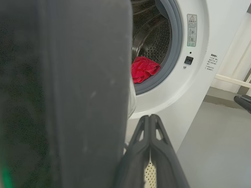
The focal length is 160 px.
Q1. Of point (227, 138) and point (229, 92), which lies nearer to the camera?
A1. Point (227, 138).

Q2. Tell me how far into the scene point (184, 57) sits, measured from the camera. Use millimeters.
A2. Approx. 433 millimeters.

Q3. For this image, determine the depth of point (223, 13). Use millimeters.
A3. Approx. 353 millimeters.

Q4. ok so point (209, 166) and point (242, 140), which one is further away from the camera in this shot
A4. Point (242, 140).

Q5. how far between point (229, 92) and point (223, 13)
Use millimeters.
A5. Approx. 1305 millimeters.

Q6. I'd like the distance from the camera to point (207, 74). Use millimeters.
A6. Approx. 434 millimeters.

